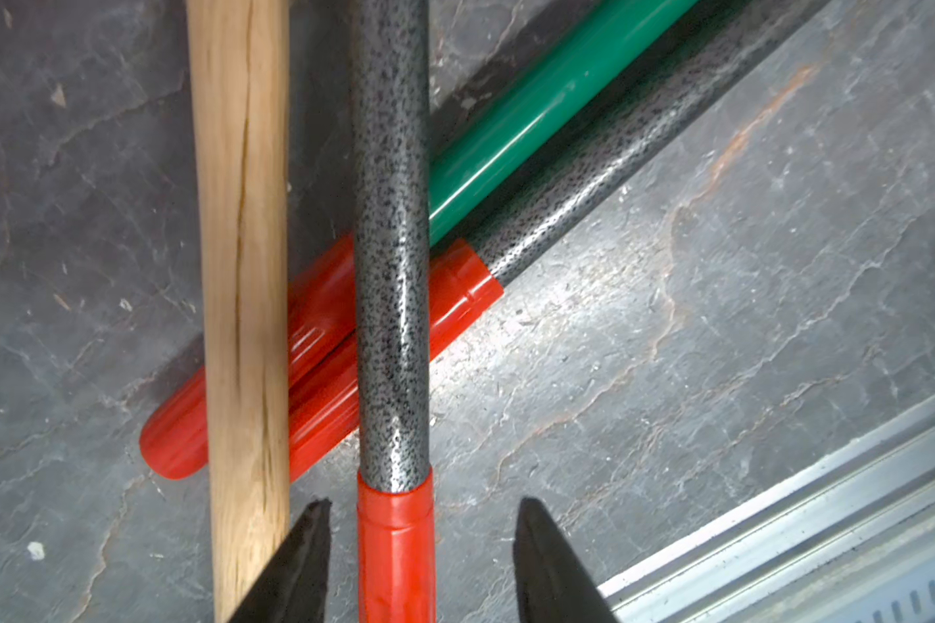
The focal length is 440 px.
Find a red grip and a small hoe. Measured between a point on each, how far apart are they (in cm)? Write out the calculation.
Red grip: pixel (394, 586), depth ≈ 13.5 cm
Small hoe: pixel (391, 175), depth ≈ 11.7 cm
Gap across the image ≈ 11.4 cm
Depth gap = 13.5 − 11.7 = 1.8 cm
Straight-line distance = √(gap across the image² + depth gap²) = √(11.4² + 1.8²) = 11.5 cm
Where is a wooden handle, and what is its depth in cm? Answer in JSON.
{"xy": [239, 175], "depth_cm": 11.9}
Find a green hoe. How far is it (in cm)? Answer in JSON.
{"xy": [589, 59], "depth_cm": 13.8}
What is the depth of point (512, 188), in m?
0.15
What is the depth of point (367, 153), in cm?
11.7
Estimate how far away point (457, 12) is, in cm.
15.2
